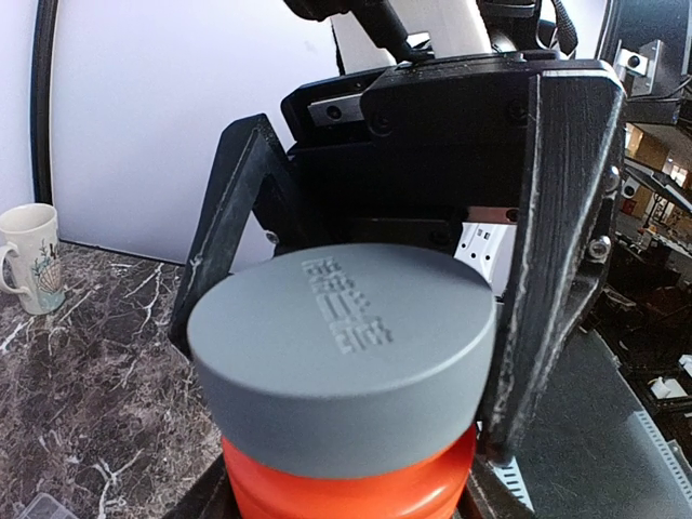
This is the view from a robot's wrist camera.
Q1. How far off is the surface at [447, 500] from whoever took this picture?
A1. 0.055m

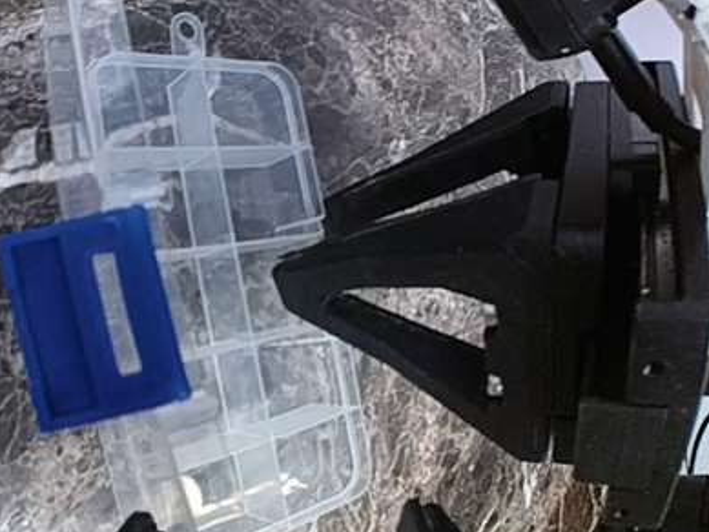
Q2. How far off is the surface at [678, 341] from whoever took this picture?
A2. 0.085m

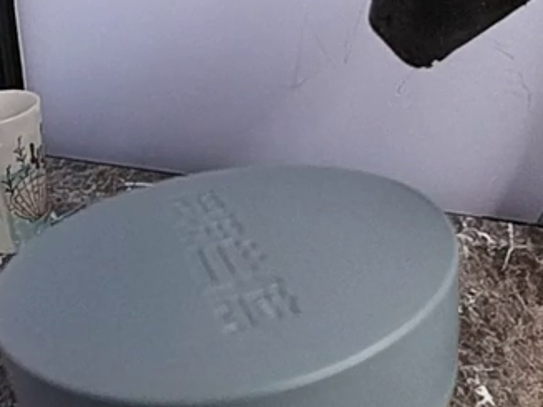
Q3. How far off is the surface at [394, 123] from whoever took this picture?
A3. 0.649m

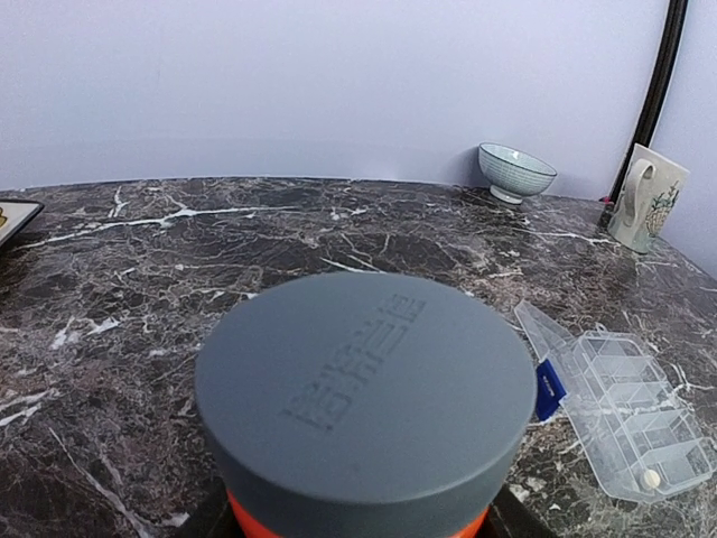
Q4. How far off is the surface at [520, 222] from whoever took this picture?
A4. 0.429m

